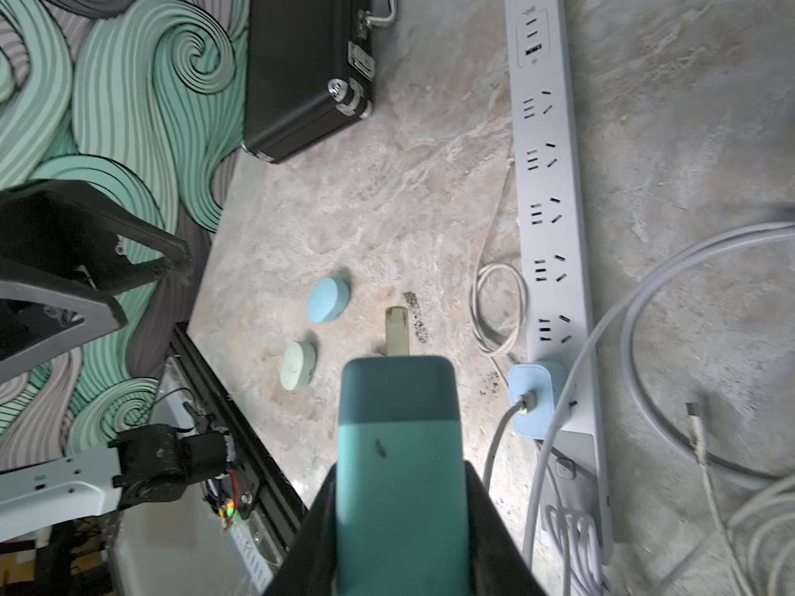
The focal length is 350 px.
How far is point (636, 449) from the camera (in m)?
0.242
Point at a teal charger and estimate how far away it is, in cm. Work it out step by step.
Position in the image: (402, 528)
Edges: (336, 477), (465, 475)
Apparent size = √((465 − 336)² + (477 − 475)²) = 129 px
Actual size ≈ 2.6 cm
Distance from the camera = focal length × actual size ÷ apparent size = 350 × 2.6 ÷ 129 = 7.1 cm
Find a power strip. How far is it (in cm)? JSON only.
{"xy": [547, 177], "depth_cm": 27.6}
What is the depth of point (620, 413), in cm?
25.1
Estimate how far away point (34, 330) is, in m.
0.166
